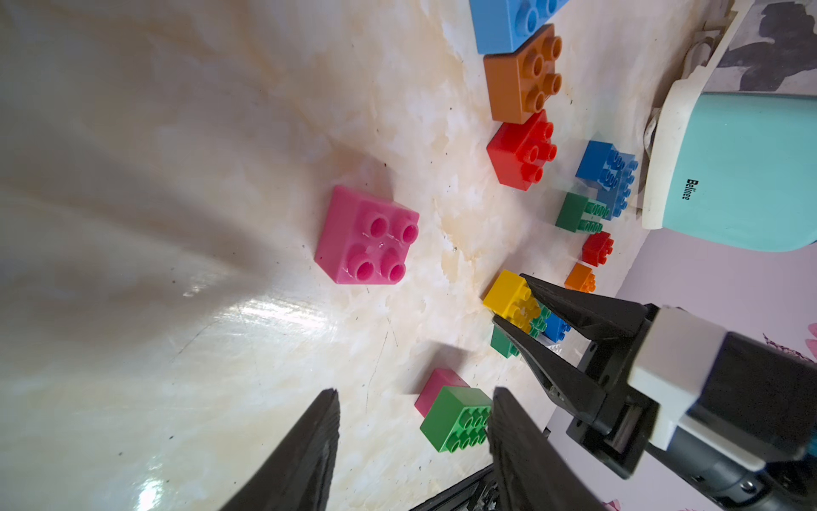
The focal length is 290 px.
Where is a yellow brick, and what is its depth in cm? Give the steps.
Location: (509, 299)
Opposite edges: (505, 318), (526, 284)
Span in the image = √((526 - 505)² + (318 - 284)²) = 40 px
Actual span ≈ 2.9 cm
Distance from the camera = focal length × actual span / span in the image = 290 × 2.9 / 40 = 21.0 cm
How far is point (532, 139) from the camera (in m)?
0.156
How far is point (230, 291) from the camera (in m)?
0.098
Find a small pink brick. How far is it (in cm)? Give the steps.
Location: (370, 228)
Opposite edges: (354, 283), (380, 199)
Span in the image = √((380 - 354)² + (283 - 199)²) = 88 px
Actual span ≈ 3.0 cm
Distance from the camera = focal length × actual span / span in the image = 290 × 3.0 / 88 = 9.9 cm
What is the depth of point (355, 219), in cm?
9.8
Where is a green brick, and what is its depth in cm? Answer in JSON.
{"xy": [583, 211], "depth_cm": 25.5}
